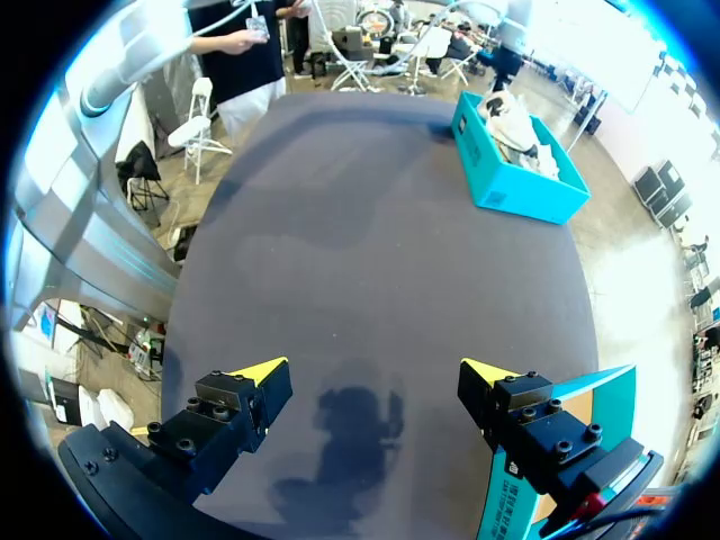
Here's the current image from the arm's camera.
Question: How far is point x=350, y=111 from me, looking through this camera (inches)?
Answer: approximately 25.1 in

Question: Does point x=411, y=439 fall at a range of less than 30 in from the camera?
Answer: yes

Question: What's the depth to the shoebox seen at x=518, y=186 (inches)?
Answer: approximately 16.2 in

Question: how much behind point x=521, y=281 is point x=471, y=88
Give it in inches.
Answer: approximately 87.1 in

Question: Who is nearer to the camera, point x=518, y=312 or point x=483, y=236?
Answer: point x=518, y=312

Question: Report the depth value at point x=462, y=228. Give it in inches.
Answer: approximately 18.4 in

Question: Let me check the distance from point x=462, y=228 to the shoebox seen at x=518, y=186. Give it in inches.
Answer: approximately 6.3 in

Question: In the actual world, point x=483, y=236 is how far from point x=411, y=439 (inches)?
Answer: approximately 16.2 in

